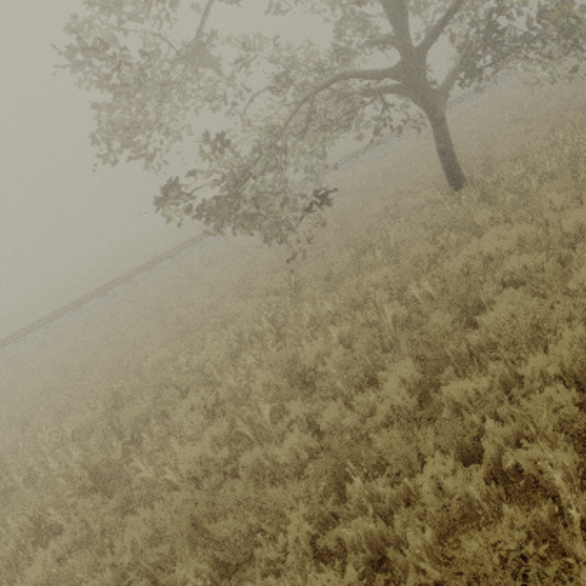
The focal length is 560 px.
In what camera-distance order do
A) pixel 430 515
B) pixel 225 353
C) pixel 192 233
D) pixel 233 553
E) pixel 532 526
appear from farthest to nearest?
pixel 192 233
pixel 225 353
pixel 233 553
pixel 430 515
pixel 532 526

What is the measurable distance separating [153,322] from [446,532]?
13.4m

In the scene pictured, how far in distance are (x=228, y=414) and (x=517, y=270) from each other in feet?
14.8

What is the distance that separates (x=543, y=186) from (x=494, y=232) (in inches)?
89.2

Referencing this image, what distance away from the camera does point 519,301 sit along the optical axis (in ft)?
21.0

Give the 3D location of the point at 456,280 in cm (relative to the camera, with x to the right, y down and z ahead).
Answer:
(235, -18, 776)

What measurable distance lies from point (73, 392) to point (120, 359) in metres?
1.21

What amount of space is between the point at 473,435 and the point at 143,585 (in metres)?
3.67

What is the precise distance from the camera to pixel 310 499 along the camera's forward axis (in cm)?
605

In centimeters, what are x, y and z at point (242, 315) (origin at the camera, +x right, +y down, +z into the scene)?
(-97, 39, 1201)

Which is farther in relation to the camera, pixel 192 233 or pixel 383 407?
pixel 192 233

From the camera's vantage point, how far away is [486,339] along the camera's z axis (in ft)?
22.6

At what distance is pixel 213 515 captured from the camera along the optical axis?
6.68 meters

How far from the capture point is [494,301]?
25.1ft

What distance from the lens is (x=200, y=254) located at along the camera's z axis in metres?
24.1

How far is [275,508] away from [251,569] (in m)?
0.53

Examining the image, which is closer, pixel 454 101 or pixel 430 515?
pixel 430 515

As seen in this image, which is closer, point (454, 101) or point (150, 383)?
point (150, 383)

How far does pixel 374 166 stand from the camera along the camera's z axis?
22634 mm

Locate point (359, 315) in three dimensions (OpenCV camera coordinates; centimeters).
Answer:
(104, 31, 853)

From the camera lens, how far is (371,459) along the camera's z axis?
19.5ft

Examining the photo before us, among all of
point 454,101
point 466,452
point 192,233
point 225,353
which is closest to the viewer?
point 466,452
